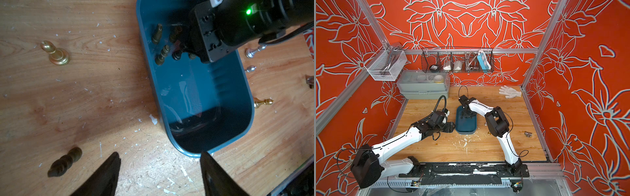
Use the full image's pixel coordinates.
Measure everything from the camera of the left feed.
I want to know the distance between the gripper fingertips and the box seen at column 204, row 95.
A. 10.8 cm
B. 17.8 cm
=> B
